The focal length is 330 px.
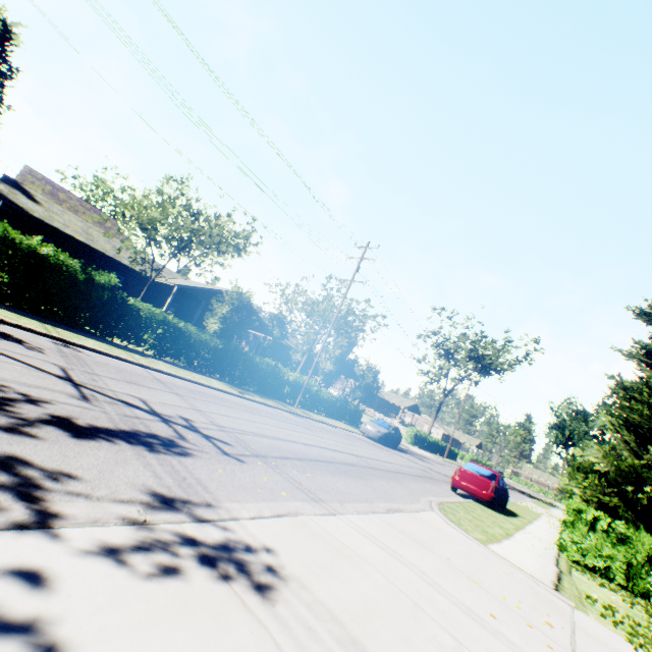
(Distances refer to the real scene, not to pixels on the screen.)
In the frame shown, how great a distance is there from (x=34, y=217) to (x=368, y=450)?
25.3 metres

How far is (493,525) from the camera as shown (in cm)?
1048

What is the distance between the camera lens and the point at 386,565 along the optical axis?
4.22 metres

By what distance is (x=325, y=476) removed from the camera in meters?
7.59

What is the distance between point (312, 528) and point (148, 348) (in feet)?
43.1

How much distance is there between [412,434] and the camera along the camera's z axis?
4019 centimetres

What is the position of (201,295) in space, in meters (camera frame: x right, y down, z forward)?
(-10.10, -2.43, 26.39)

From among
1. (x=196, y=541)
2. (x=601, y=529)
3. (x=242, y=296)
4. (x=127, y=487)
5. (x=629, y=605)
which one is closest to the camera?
(x=196, y=541)

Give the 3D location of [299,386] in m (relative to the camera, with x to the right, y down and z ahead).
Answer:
(-1.90, 4.26, 22.89)

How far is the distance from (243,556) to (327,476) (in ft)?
15.8

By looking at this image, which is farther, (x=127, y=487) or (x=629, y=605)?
(x=629, y=605)

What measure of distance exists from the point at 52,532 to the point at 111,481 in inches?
41.8

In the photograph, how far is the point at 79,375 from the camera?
6.95 m

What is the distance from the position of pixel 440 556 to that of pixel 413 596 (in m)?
2.07

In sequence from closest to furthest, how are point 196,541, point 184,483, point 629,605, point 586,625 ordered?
point 196,541, point 184,483, point 586,625, point 629,605

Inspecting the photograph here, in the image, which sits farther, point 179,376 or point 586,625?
point 179,376

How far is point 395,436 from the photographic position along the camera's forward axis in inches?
982

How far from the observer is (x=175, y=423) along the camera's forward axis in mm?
6570

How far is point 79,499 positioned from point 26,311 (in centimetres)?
1306

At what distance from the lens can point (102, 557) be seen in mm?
2396

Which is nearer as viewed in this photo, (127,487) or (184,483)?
(127,487)

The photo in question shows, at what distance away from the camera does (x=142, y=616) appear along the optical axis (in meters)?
2.05

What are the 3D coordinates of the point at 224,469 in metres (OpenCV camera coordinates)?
(-1.63, 2.31, 5.26)
